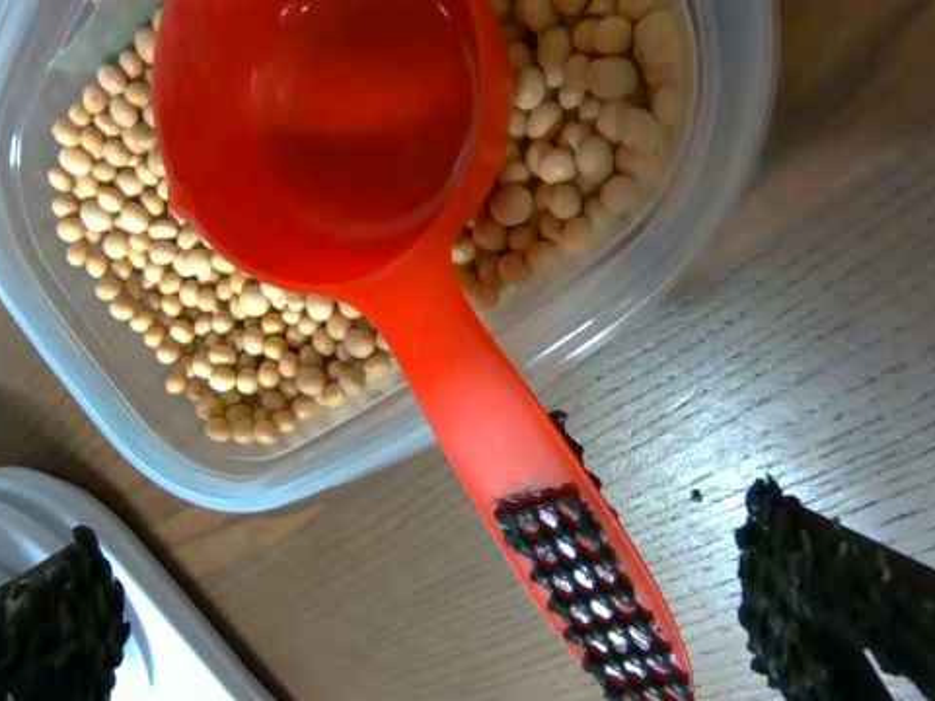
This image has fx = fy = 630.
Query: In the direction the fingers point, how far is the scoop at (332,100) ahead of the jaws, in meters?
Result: Approximately 0.07 meters
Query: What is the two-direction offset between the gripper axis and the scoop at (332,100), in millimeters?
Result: Left 15 millimeters / up 64 millimeters
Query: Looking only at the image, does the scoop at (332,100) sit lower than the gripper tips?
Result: No
